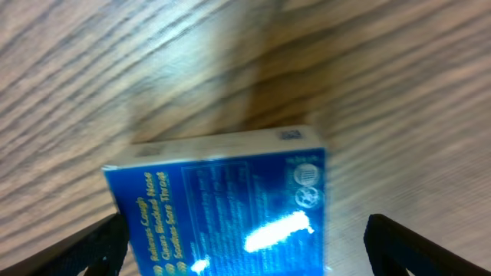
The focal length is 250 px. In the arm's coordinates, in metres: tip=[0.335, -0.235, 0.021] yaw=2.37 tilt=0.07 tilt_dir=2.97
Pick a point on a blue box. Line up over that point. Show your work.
Blue box: at (220, 198)
Going straight down, the gripper lands at: (242, 228)
Error right in the picture ≈ -0.008 m
Error up in the picture ≈ 0.014 m
Picture right, in the arm's axes = (cos(yaw), sin(yaw)) = (cos(2.37), sin(2.37)) = (-0.717, 0.697)
Picture up, in the arm's axes = (-sin(yaw), cos(yaw)) = (-0.697, -0.717)
Move = error right × picture right + error up × picture up = -0.008 × (-0.717, 0.697) + 0.014 × (-0.697, -0.717) = (-0.004, -0.016) m
Goal = tip + move = (0.335, -0.235) + (-0.004, -0.016) = (0.331, -0.251) m
Distance to move = √((-0.004)² + (-0.016)²) = 0.016 m
Already lined up (within 0.02 m)? 0.016 < 0.02, so yes
